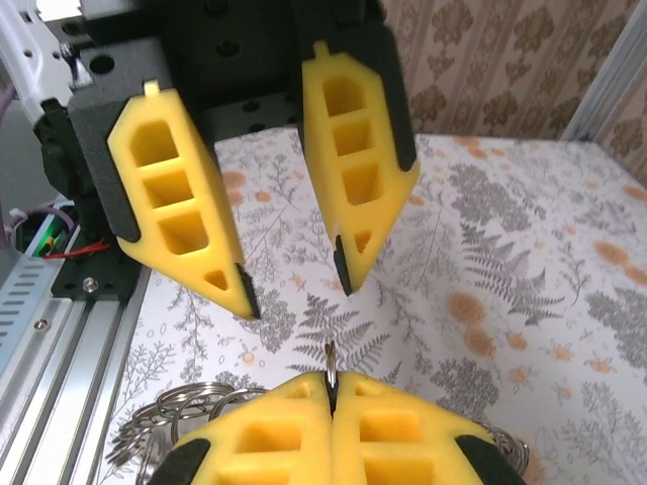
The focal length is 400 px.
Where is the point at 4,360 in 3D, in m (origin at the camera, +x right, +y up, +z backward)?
(-0.264, -0.097, -0.321)

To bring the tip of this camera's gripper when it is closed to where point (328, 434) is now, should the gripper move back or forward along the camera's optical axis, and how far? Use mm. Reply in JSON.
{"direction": "back", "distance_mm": 29}

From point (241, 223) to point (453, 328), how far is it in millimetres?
261

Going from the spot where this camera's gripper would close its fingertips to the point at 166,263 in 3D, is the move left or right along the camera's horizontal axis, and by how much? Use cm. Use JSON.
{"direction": "left", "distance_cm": 4.2}

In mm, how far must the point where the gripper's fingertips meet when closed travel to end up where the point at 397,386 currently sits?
268

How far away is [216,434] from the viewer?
0.213ft

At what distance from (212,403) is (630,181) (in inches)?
27.36

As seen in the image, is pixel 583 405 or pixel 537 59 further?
pixel 537 59

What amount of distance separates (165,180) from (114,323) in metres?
0.31

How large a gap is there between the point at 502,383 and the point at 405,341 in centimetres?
9.2

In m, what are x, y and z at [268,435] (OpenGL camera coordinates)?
(-0.011, -0.036, -0.072)

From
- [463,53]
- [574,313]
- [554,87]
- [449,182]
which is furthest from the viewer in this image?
[554,87]

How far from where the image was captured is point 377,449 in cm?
6.1

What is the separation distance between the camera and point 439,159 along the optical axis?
61.3 cm

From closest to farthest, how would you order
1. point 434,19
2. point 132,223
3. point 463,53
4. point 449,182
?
1. point 132,223
2. point 449,182
3. point 434,19
4. point 463,53

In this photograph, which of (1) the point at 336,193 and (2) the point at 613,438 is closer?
(1) the point at 336,193

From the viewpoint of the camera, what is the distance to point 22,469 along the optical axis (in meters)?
0.27

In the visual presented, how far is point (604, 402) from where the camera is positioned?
0.35 meters

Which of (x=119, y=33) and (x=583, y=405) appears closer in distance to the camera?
(x=119, y=33)

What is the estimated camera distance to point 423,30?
24.58 inches

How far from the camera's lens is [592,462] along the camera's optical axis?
30.9 centimetres

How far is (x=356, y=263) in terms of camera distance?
4.24 inches

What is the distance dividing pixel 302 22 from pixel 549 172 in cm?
63.2

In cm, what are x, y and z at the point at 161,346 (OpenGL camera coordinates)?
(-14.5, -9.1, -34.4)

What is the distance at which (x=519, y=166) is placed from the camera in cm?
62.2

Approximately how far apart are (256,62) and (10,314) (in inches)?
14.40

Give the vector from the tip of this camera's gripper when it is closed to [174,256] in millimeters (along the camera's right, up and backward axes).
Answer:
(-40, 32, -8)
